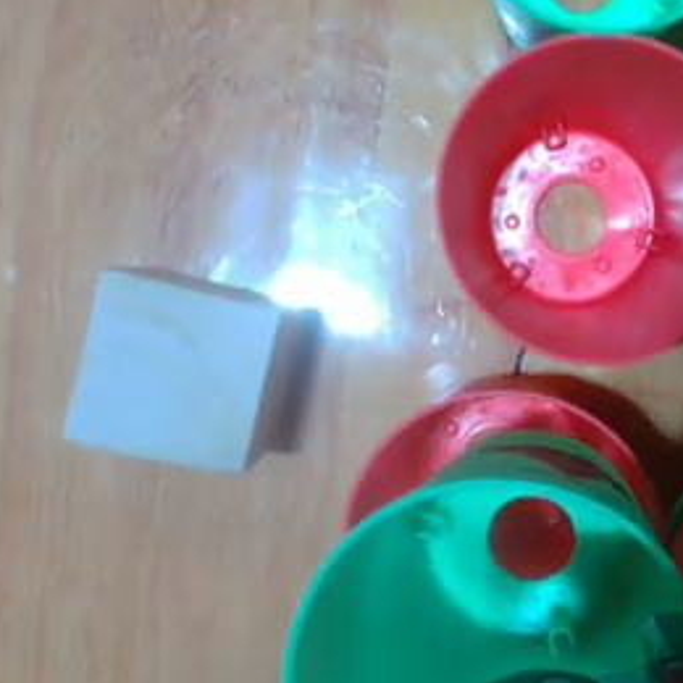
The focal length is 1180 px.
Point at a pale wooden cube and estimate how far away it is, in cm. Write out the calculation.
Location: (185, 363)
Endpoints: (163, 460), (205, 281)
Size in pixels = √((205 - 163)² + (460 - 281)²) = 184 px
Physical size ≈ 4.9 cm
Depth = focal length × physical size / size in pixels = 1180 × 4.9 / 184 = 31.4 cm
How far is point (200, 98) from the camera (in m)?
0.362
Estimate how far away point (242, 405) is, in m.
0.317
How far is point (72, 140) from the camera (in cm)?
36.2
